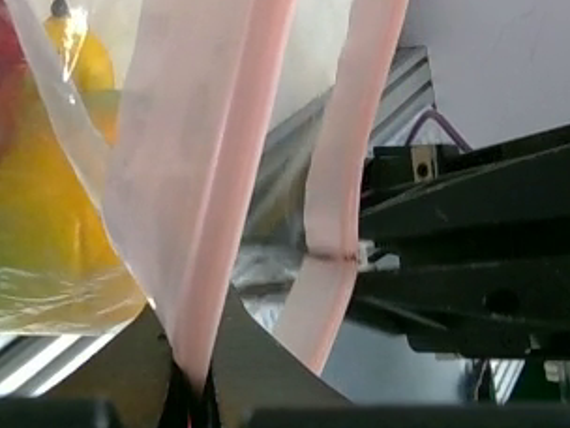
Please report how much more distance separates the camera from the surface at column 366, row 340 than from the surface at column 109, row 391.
The difference in camera distance, the surface at column 366, row 340 minus the surface at column 109, row 391, is 0.690 meters.
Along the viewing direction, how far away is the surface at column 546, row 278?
The distance from the camera to the surface at column 546, row 278 is 0.215 meters.
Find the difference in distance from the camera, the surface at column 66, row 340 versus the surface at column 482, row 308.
Depth-wise, the surface at column 66, row 340 exceeds the surface at column 482, row 308 by 0.216 meters.
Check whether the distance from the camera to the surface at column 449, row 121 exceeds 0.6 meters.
yes
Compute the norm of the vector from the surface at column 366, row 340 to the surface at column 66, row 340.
The Euclidean distance from the surface at column 366, row 340 to the surface at column 66, row 340 measures 0.400 meters.
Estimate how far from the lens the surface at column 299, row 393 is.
Along the camera's viewing axis, the surface at column 299, row 393 is 0.083 meters out.
